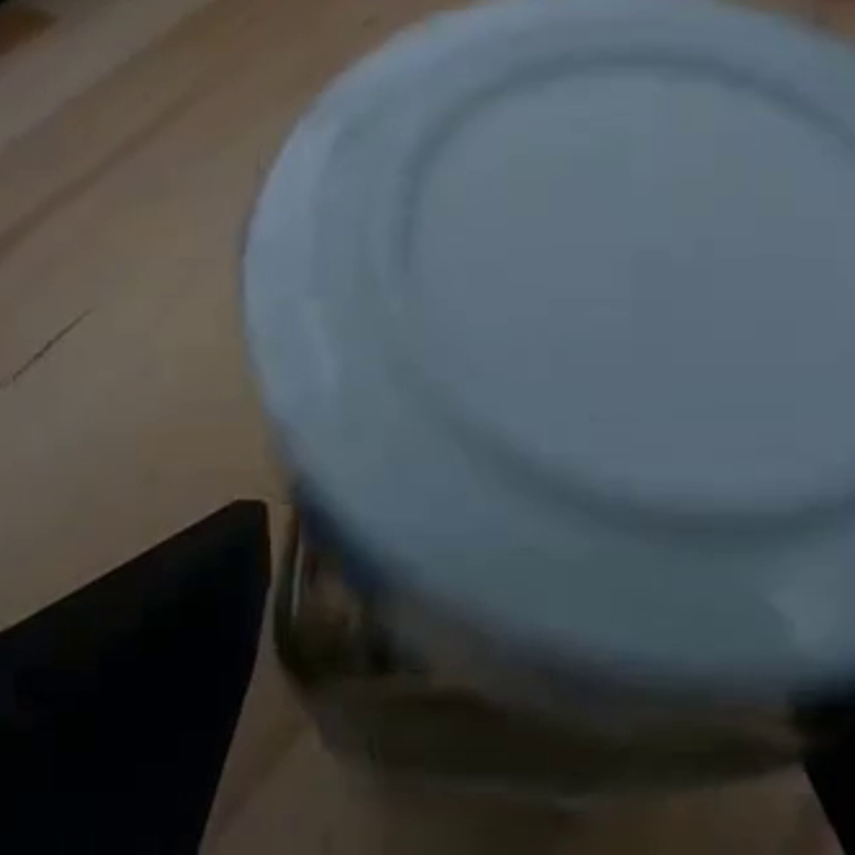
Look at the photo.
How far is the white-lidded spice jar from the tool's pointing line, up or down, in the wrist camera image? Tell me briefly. It's 4.5 cm up.
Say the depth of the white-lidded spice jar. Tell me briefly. The depth is 4.3 cm.
